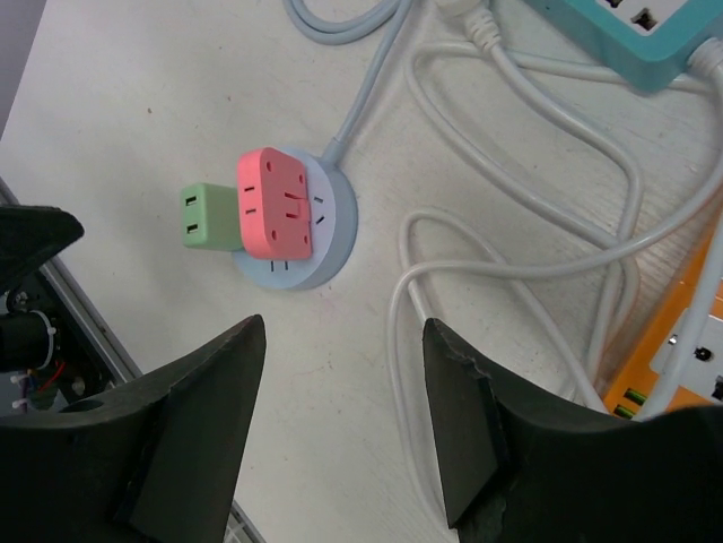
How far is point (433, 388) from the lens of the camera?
0.128 metres

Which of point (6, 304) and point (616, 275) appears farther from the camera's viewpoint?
point (6, 304)

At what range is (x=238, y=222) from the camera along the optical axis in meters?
0.297

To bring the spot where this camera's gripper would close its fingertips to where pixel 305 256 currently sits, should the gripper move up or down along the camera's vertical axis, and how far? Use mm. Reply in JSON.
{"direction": "up", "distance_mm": 30}

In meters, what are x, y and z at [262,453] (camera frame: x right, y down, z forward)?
(-0.080, 0.141, 0.356)

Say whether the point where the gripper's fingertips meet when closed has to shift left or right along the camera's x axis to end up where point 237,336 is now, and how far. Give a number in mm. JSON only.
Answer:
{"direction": "left", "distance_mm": 28}

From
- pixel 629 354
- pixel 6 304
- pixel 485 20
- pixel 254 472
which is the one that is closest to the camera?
pixel 629 354

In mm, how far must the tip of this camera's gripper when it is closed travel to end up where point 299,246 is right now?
133

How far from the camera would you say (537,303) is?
0.240 metres

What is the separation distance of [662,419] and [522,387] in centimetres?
5.2

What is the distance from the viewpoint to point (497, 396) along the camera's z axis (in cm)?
8.3

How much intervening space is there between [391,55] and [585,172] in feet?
0.497

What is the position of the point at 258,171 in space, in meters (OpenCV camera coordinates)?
(-0.058, -0.059, 0.246)

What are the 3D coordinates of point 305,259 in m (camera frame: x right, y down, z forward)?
(-0.037, -0.012, 0.288)

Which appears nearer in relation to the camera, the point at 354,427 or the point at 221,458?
the point at 221,458

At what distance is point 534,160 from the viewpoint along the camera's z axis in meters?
0.256

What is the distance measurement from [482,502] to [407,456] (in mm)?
211

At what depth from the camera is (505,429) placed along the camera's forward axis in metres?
0.068

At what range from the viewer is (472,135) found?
0.899ft

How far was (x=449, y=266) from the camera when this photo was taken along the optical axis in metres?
0.260

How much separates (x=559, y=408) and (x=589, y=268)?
6.79 inches

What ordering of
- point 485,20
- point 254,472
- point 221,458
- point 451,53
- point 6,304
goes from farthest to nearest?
1. point 6,304
2. point 254,472
3. point 451,53
4. point 485,20
5. point 221,458

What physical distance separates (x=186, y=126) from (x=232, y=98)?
0.058 metres

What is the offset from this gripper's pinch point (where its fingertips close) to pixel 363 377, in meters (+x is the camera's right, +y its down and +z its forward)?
(0.007, 0.053, 0.161)

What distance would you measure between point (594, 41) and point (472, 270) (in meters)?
0.133

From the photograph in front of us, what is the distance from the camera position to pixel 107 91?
1.508 feet

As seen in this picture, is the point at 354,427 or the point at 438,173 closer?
the point at 438,173
